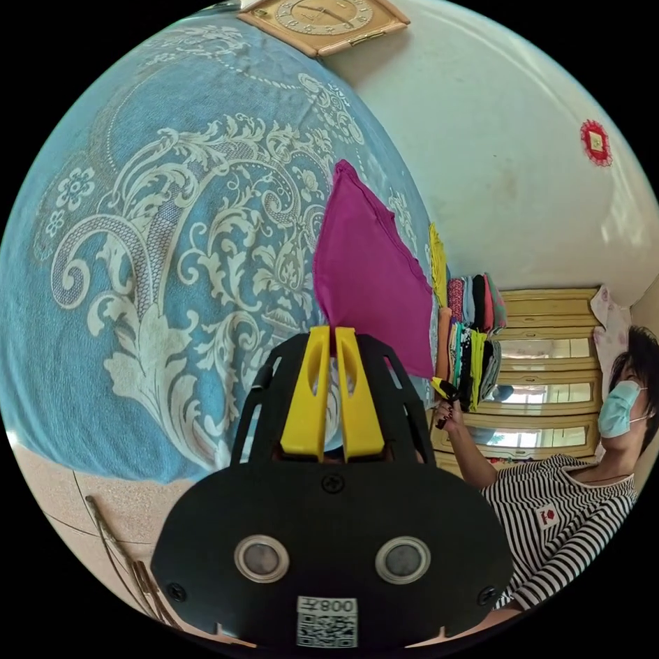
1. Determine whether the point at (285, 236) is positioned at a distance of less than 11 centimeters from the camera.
No.
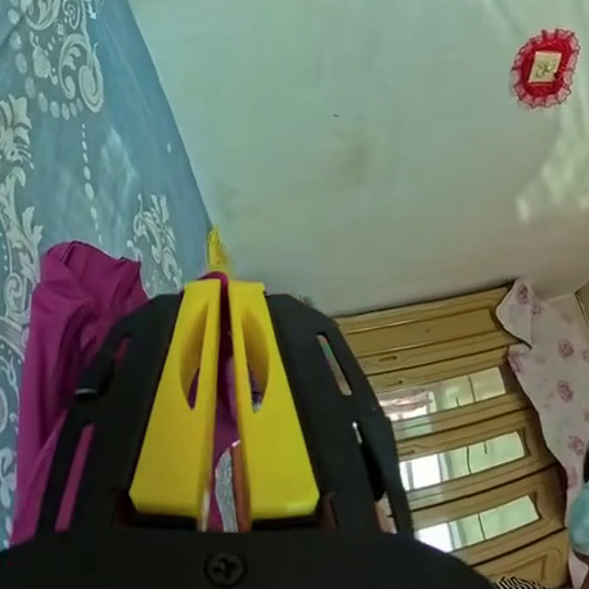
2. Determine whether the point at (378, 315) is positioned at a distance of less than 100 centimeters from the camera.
No.
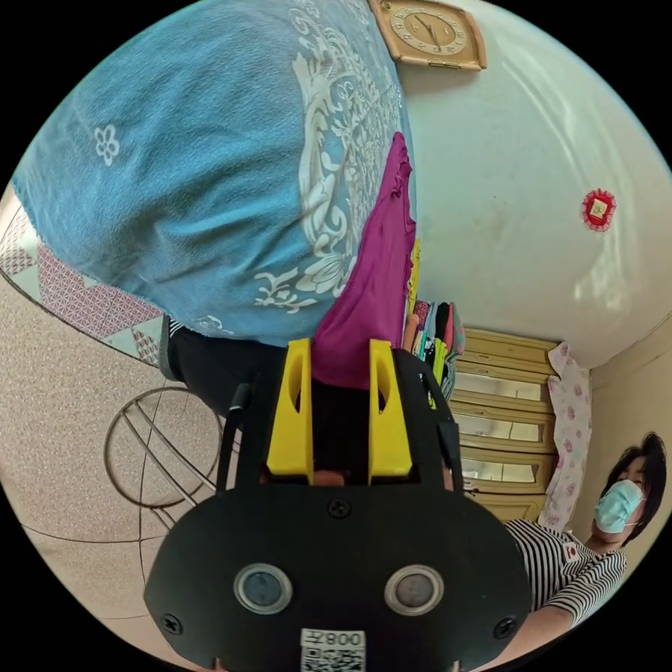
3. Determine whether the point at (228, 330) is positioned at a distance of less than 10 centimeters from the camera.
No.
